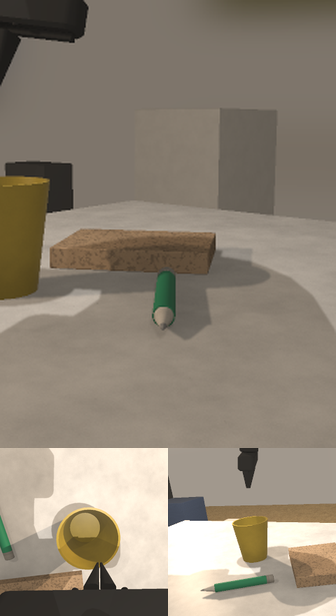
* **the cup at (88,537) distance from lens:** 13.8 in
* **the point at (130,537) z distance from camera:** 14.1 in
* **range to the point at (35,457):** 12.7 in
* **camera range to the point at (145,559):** 14.5 in
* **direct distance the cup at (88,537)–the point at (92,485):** 3.8 in
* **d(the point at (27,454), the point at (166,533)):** 11.5 in
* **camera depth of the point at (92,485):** 13.2 in
